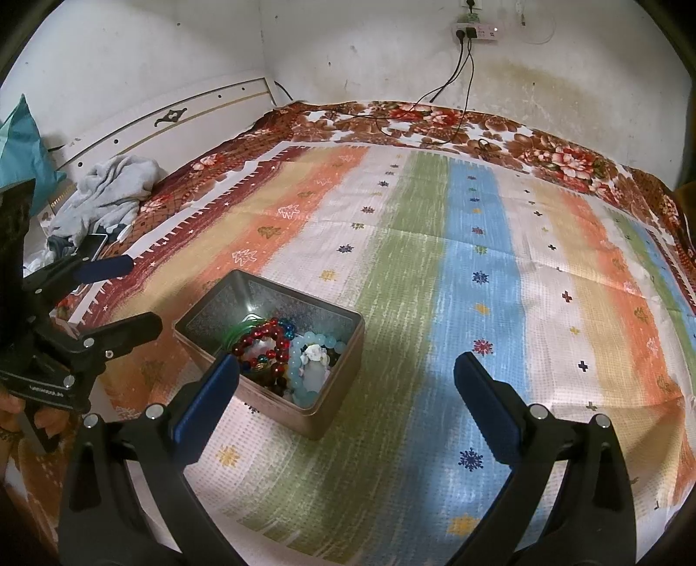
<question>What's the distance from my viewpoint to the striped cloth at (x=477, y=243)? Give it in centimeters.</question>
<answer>37.4cm</answer>
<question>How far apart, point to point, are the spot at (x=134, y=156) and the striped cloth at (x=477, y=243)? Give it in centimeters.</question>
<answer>86.8cm</answer>
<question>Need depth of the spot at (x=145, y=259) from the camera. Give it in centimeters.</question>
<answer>37.0cm</answer>
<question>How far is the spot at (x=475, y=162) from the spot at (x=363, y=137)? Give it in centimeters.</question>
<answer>35.8cm</answer>
